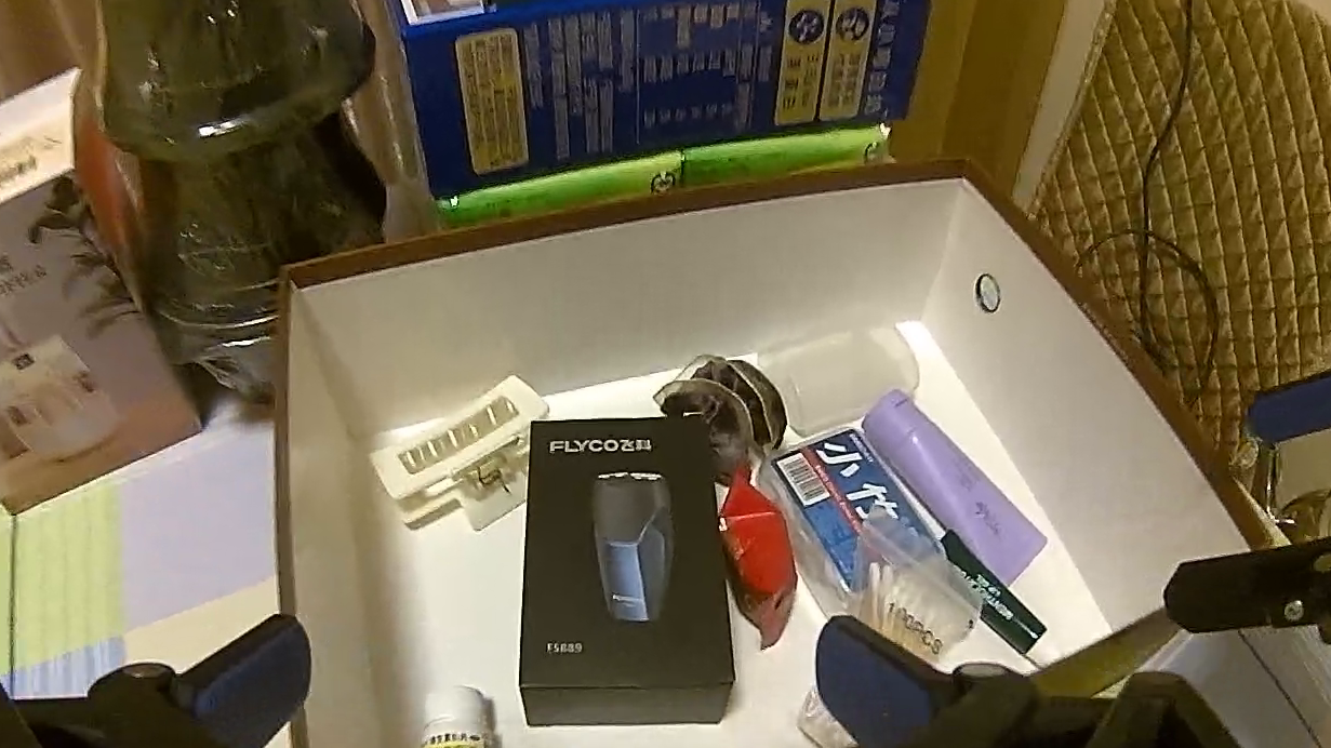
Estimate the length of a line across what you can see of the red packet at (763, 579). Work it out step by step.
Actual span ~ 7.4 cm
Endpoints: (743, 468), (775, 641)
Span in the image = sqrt((775 - 743)**2 + (641 - 468)**2) = 176 px
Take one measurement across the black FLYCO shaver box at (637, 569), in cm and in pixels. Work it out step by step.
Actual span ~ 7.7 cm
Endpoints: (524, 571), (724, 569)
Span in the image = sqrt((724 - 524)**2 + (571 - 569)**2) = 200 px
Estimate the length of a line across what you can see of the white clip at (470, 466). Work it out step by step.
Actual span ~ 6.9 cm
Endpoints: (400, 505), (529, 434)
Span in the image = sqrt((529 - 400)**2 + (505 - 434)**2) = 147 px
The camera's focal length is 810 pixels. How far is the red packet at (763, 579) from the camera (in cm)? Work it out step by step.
Distance = focal length * actual span / span in the image = 810 * 7.4 / 176 = 34.1 cm
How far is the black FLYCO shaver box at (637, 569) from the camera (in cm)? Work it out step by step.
Distance = focal length * actual span / span in the image = 810 * 7.7 / 200 = 31.2 cm
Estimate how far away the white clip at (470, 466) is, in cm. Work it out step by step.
Distance = focal length * actual span / span in the image = 810 * 6.9 / 147 = 38.0 cm
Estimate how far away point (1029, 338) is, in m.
0.345
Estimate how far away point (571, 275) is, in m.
0.359
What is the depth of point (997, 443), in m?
0.386
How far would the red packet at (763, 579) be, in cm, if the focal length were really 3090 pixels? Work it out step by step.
Distance = focal length * actual span / span in the image = 3090 * 7.4 / 176 = 129.9 cm
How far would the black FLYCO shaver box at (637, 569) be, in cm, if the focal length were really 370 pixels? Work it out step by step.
Distance = focal length * actual span / span in the image = 370 * 7.7 / 200 = 14.2 cm
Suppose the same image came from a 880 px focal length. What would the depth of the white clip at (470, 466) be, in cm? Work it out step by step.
Distance = focal length * actual span / span in the image = 880 * 6.9 / 147 = 41.3 cm
